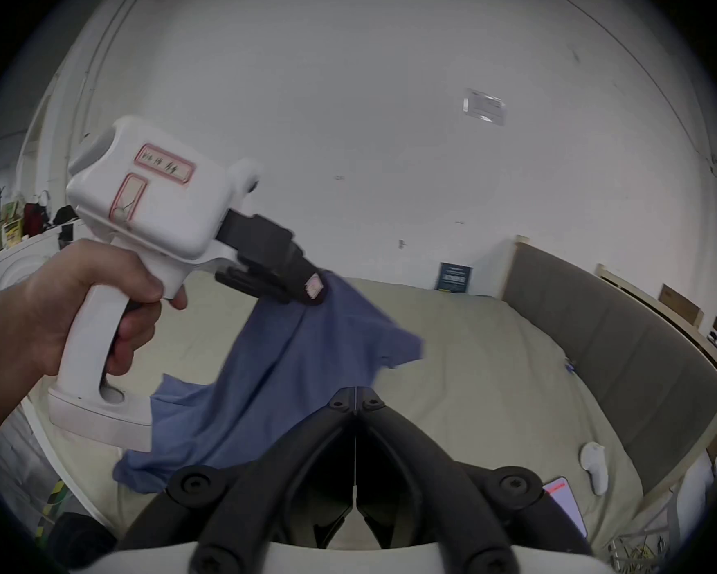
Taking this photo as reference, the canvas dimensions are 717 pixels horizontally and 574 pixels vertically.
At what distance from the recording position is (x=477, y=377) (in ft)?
1.677

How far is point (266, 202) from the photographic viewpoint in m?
1.092

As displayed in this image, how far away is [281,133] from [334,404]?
4.128ft

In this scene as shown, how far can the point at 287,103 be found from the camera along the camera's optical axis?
901 millimetres

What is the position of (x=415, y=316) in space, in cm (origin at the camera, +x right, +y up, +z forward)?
(20.0, -10.3, 79.5)

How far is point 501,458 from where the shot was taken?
0.301m

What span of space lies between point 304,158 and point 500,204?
1007mm

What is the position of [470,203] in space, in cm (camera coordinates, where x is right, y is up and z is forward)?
(55.3, 41.5, 101.7)

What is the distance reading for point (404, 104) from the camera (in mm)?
875

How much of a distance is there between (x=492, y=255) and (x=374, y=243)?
63.5cm

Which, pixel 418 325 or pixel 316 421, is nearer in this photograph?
pixel 316 421

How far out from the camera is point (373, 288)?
3.342 ft

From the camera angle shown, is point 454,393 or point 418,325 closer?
point 454,393

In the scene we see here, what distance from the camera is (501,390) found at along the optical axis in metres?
0.463

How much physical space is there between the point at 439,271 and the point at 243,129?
129.0cm

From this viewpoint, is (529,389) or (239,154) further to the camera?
(239,154)

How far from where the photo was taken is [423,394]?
0.459 meters

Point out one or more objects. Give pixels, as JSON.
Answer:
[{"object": "controller", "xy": [594, 465]}]
